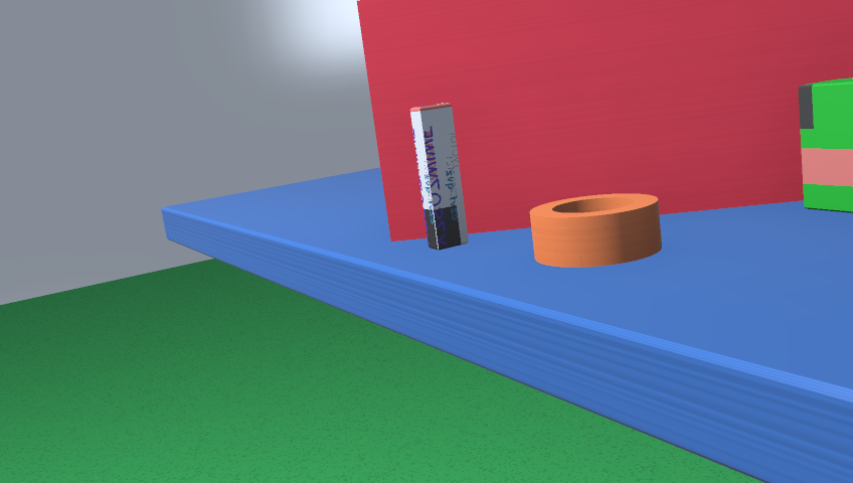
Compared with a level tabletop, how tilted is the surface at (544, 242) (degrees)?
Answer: 90
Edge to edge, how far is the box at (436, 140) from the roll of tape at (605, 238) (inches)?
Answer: 2
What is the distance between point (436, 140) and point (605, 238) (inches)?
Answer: 4
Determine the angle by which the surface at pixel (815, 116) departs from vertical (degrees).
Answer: 0
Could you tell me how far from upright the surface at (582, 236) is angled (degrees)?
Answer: 0
